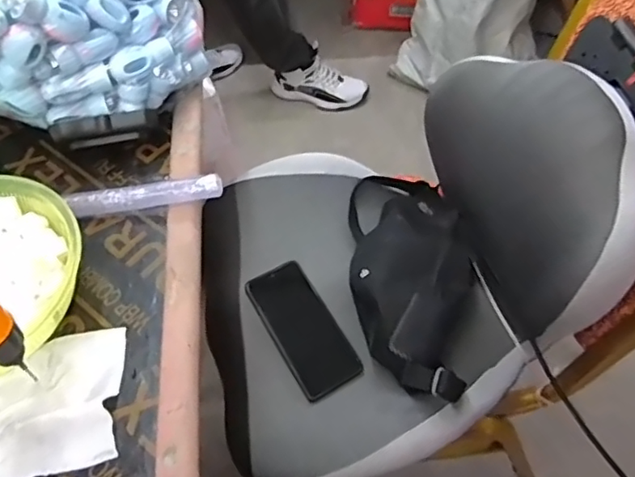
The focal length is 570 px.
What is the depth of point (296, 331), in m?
0.700
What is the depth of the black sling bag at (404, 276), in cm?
74.2
